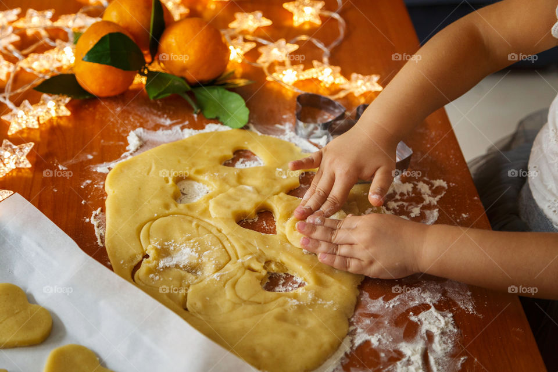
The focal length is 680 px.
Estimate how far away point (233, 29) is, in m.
0.898
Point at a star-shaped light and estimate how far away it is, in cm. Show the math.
Position in the image: (50, 59)
Endpoints: (20, 67), (73, 52)
Apparent span = sqrt((73 - 20)^2 + (67 - 52)^2) = 55 px
Actual span: about 6.7 cm
Distance = focal length * actual span / apparent span = 680 * 6.7 / 55 = 82.8 cm
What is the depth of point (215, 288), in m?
0.620
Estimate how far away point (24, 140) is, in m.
0.742
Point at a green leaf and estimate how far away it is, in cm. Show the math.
Position in the image: (116, 52)
Endpoints: (90, 49), (143, 56)
Apparent span = sqrt((143 - 90)^2 + (56 - 49)^2) = 53 px
Actual span: about 5.8 cm
Distance = focal length * actual span / apparent span = 680 * 5.8 / 53 = 74.4 cm
